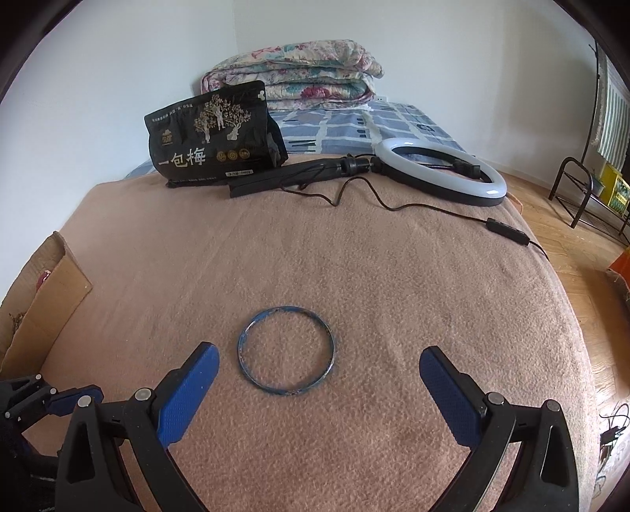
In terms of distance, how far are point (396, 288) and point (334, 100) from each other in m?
0.92

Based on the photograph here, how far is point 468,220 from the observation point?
267 mm

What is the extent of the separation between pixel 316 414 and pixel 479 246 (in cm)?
24.4

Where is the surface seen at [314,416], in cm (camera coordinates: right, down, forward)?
(-0.2, 8.9, 13.3)

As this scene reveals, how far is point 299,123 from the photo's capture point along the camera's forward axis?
658mm

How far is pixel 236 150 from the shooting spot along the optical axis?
11.77 inches

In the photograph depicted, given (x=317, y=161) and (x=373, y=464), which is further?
(x=317, y=161)

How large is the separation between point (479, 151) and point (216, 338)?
1752 mm

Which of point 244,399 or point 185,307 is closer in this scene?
point 244,399

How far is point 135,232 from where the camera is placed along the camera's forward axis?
284 millimetres

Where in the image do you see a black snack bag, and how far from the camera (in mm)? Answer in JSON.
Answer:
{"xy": [214, 136], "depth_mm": 293}

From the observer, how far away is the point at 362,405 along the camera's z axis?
13.6cm

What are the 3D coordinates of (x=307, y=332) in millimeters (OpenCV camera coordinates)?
(-7, 44, 175)

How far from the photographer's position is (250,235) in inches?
10.15

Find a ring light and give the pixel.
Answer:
(440, 169)

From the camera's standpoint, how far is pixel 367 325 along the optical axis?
176mm

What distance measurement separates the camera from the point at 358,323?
17.8 centimetres

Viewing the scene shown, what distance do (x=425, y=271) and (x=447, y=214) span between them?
0.12 meters

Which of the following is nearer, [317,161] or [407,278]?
[407,278]
